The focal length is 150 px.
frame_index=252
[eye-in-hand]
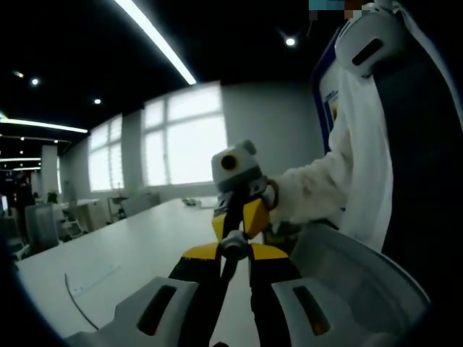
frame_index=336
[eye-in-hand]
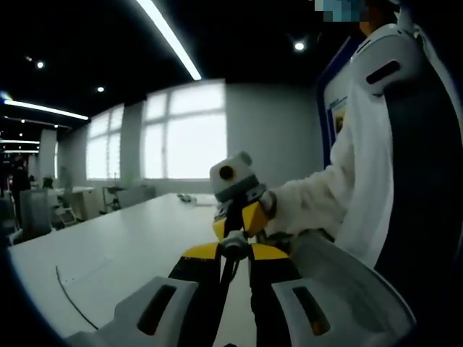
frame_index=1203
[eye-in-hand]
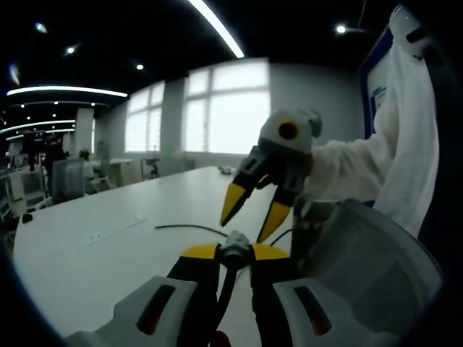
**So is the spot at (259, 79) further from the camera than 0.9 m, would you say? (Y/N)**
Y

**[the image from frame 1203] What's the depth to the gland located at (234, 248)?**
~0.09 m

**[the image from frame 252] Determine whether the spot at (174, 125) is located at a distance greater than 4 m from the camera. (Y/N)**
N

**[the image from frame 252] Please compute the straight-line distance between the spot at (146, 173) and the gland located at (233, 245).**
~2.89 m

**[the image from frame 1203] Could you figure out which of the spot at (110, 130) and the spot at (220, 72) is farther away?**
the spot at (110, 130)

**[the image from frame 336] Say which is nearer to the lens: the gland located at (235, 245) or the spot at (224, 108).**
the gland located at (235, 245)

